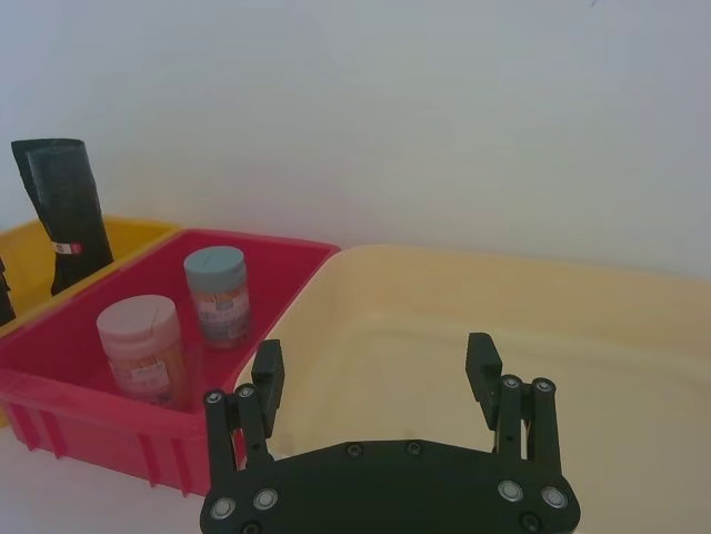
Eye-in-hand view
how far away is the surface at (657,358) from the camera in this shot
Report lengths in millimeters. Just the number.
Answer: 350
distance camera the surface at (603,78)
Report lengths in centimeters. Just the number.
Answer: 31.5
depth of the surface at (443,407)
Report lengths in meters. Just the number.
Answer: 0.327
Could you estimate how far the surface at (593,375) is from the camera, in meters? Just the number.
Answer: 0.344
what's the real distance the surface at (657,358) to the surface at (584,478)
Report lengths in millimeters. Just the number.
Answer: 142
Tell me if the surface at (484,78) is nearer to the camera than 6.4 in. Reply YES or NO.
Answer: NO.
